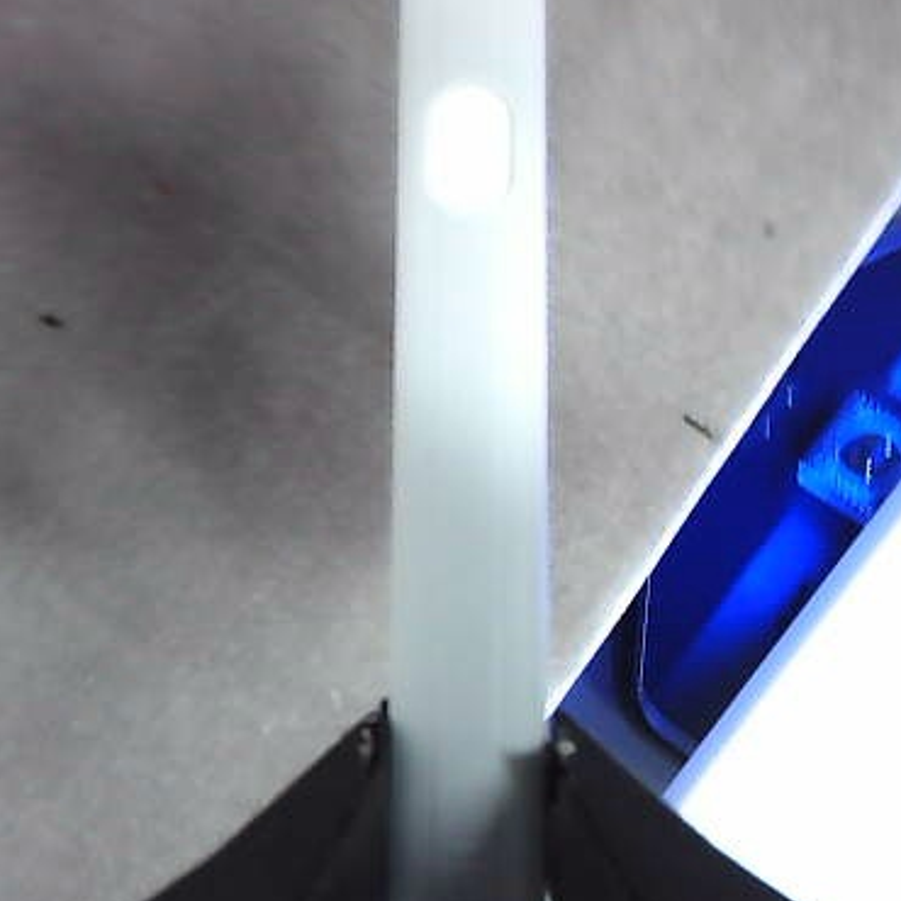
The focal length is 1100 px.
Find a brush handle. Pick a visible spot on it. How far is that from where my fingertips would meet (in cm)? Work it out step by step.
Where the fingertips would meet: at (465, 750), depth ~ 13.3 cm
Brush handle: at (468, 432), depth ~ 11.5 cm
Ahead = object depth - fingertip depth = 11.5 - 13.3 = -1.8 cm
Right of the fingertips ~ 0.0 cm
Down from the fingertips ~ -3.7 cm
Distance = sqrt(ahead**2 + right**2 + down**2) = sqrt((-1.8)**2 + 0.0**2 + (-3.7)**2) = 4.1 cm
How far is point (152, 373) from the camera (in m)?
0.269
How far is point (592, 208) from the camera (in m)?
0.260
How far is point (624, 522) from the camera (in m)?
0.262
